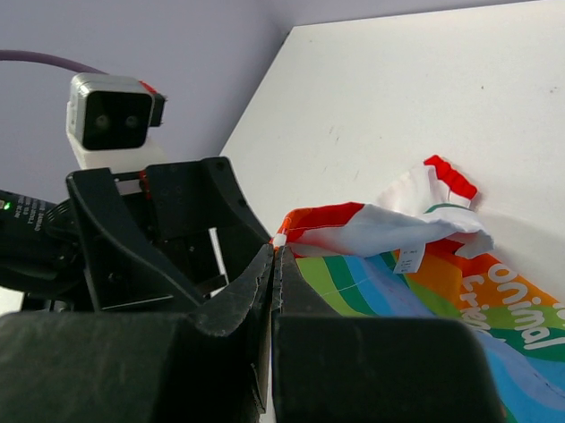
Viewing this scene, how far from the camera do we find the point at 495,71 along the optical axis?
45.5 centimetres

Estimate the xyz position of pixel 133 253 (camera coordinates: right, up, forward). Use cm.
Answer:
(-7.1, -2.0, 17.0)

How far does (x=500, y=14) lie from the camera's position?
1.576 ft

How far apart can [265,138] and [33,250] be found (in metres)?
0.53

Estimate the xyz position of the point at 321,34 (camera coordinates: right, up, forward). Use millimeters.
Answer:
(83, 372, 732)

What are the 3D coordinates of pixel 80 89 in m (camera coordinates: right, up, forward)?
(-0.113, 0.068, 0.197)

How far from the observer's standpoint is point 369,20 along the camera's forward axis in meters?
0.66

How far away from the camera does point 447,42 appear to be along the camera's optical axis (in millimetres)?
520

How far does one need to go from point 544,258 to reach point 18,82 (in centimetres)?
77.1

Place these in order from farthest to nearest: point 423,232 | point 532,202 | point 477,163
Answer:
point 477,163 → point 532,202 → point 423,232

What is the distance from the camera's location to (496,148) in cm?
41.9

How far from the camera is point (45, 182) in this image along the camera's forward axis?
2.104ft

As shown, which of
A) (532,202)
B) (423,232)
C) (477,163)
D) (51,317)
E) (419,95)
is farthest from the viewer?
(419,95)

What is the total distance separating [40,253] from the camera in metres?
0.24

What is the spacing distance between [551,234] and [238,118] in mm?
678

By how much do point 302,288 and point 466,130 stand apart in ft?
1.46

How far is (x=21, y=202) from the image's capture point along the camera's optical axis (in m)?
0.24

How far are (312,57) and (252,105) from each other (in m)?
0.17

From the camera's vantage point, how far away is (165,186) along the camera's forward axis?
0.743 feet

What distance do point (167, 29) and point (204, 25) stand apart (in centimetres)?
8.1

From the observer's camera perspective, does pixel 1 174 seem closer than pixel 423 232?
No

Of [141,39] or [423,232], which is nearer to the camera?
[423,232]

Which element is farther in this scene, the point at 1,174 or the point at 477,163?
the point at 1,174
